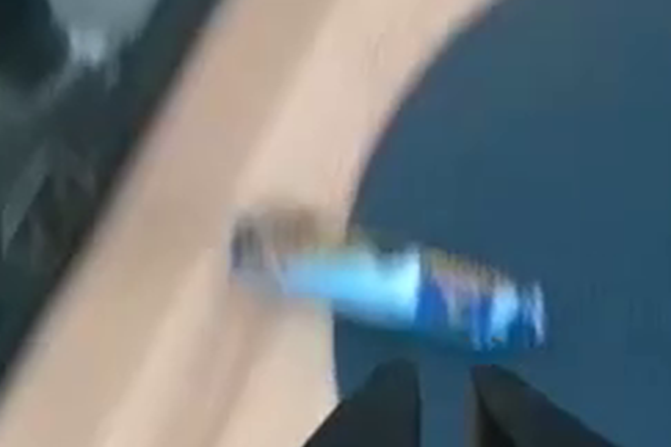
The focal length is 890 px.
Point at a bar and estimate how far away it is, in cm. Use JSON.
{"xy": [401, 288], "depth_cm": 35.2}
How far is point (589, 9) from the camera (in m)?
0.396
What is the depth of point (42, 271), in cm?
38.4
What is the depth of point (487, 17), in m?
0.399
